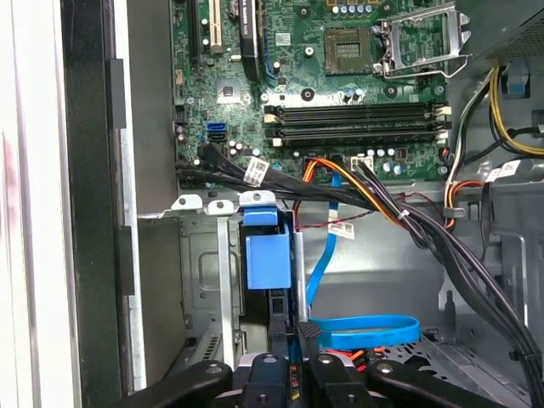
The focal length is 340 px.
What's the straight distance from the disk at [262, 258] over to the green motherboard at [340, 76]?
0.212 m
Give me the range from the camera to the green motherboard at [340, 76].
0.305 m
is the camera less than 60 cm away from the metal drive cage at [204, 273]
Yes
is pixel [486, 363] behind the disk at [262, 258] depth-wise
Yes
